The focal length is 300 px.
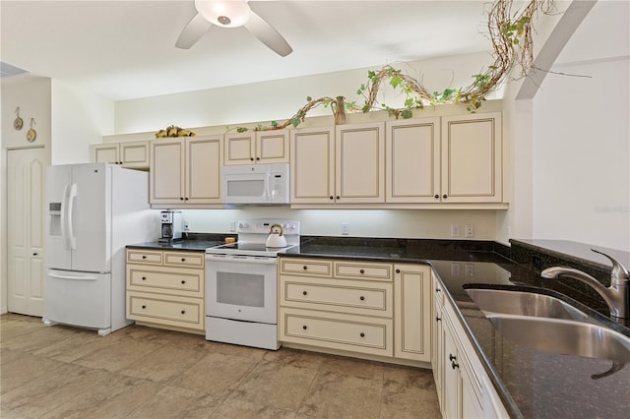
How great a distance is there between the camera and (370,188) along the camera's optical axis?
9.29 ft

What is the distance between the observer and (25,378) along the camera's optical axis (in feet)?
7.80

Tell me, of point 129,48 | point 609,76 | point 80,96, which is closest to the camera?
point 609,76

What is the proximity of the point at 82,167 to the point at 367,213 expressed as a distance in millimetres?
3075

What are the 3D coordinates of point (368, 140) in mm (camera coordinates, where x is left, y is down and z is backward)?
(-500, -646, -2832)

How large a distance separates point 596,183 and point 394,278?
1656 millimetres

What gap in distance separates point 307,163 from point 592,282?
2.28m

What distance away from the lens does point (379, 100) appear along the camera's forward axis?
3166mm

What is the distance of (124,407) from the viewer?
2014mm

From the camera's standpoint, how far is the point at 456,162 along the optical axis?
8.58 ft

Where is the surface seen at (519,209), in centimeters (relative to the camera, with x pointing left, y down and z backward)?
(-156, 0, -232)

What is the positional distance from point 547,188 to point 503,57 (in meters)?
1.04

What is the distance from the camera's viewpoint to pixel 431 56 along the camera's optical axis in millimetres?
3018

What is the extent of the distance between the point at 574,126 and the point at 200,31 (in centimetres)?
283

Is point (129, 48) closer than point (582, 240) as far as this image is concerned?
No

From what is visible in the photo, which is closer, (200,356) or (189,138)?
(200,356)

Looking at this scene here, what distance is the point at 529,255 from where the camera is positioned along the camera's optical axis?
204 centimetres

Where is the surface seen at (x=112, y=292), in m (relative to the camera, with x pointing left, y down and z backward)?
(2.15, 0.89, -3.24)

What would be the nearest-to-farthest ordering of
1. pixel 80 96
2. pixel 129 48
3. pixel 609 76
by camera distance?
pixel 609 76 → pixel 129 48 → pixel 80 96

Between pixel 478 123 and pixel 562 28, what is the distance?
999 mm

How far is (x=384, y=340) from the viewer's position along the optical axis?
2482 mm

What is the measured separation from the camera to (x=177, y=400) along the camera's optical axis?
2.09 meters
